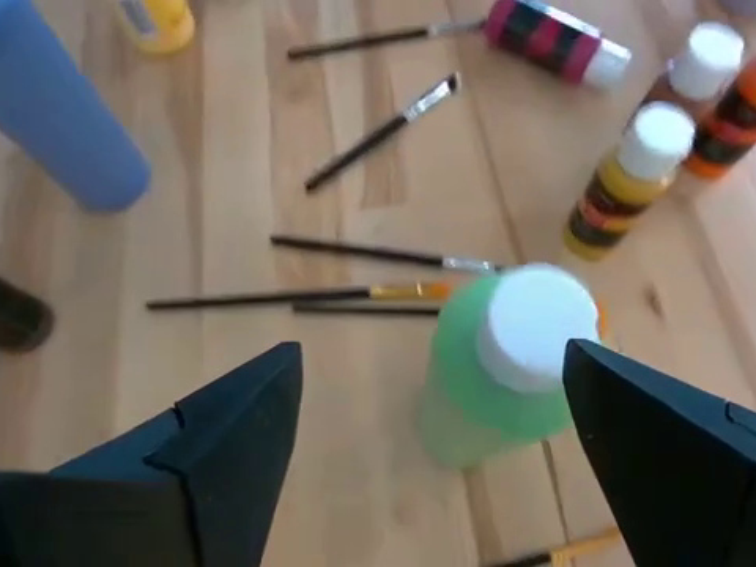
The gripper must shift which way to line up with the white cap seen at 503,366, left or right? Right.
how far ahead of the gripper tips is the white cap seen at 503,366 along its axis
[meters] 0.013 m.
